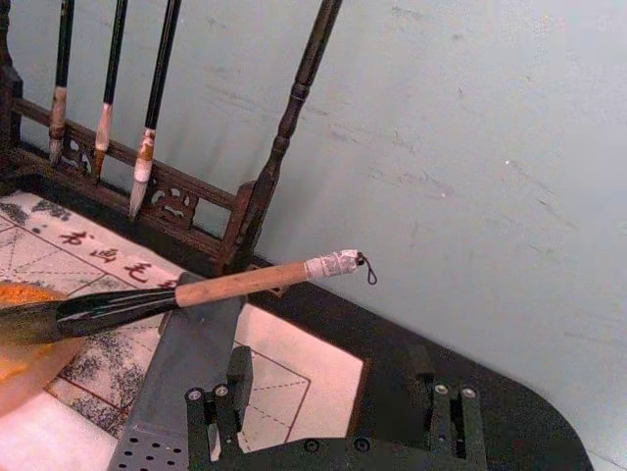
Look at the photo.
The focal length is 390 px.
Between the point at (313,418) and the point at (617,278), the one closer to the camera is the point at (313,418).
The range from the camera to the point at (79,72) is 45 cm.
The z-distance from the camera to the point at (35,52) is 46 cm.
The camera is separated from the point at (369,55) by 36 cm.
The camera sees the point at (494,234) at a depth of 39 cm.
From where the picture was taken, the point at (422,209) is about 39 cm away.
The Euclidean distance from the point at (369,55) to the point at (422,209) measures 16 cm.
